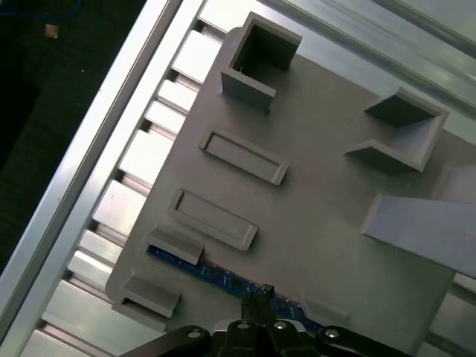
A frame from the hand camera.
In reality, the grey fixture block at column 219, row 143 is 17mm wide.
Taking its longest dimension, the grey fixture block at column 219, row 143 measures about 56mm.
